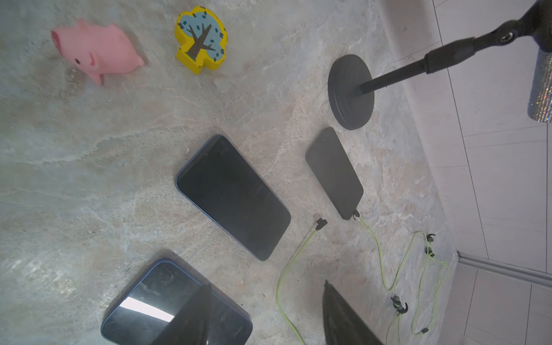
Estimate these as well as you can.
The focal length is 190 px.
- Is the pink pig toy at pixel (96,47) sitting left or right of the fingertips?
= left
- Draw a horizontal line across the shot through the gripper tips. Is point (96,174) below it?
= no
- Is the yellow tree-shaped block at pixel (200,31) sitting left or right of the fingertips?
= left
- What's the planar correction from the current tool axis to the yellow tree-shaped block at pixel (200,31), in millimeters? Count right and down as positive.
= [-65, -124]
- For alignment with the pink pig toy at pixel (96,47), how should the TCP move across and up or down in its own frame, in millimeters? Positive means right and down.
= [-120, -106]
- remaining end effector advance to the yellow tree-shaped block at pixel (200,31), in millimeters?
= 161
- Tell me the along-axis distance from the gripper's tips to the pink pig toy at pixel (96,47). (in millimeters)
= 97
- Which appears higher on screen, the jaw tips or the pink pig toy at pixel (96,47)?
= the pink pig toy at pixel (96,47)
